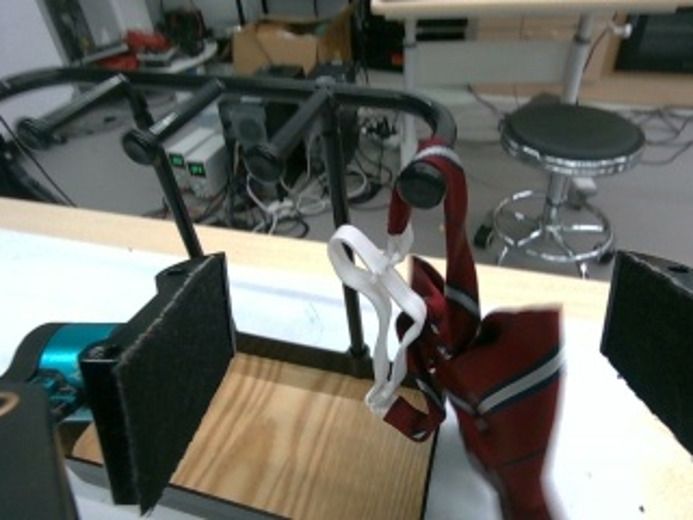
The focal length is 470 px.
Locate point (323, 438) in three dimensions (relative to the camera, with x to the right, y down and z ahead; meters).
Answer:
(-0.012, 0.098, 0.259)

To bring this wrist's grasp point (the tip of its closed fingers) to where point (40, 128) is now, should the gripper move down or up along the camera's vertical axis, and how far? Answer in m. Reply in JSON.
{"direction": "up", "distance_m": 0.051}

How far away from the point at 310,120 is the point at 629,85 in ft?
8.116

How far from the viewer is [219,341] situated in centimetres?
9.1

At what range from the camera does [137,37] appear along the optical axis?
246.9 cm

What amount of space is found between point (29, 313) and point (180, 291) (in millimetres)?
366

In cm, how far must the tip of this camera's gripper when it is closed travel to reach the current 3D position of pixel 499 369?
7.2

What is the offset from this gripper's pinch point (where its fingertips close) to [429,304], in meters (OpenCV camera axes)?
(0.017, 0.010, 0.064)

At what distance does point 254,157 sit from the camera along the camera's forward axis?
0.136 meters

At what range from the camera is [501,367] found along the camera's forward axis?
0.535ft

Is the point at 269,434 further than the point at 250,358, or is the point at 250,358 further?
the point at 250,358

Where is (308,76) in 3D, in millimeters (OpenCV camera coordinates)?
(-137, -670, 1727)

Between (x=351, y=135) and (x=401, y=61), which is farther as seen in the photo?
(x=401, y=61)

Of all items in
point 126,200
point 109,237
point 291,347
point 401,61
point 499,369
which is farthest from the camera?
point 401,61

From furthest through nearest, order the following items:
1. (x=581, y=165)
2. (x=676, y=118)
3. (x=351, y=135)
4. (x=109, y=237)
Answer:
(x=676, y=118) → (x=351, y=135) → (x=581, y=165) → (x=109, y=237)

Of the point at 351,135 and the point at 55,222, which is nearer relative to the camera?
the point at 55,222

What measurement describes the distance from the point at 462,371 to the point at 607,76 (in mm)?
2445

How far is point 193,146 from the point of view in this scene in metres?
1.704

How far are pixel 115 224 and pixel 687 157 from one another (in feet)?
6.726

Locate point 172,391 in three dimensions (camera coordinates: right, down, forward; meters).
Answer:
(-0.027, 0.020, 0.074)

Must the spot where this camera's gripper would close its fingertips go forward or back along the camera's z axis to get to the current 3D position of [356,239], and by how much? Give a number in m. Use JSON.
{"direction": "forward", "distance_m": 0.045}

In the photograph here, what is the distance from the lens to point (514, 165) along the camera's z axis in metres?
1.788

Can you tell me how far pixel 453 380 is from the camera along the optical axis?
0.569 ft

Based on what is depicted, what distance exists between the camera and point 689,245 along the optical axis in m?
1.363

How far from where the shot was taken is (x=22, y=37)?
1.947m

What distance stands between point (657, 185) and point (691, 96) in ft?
2.543

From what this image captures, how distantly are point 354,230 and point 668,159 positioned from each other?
2071 mm
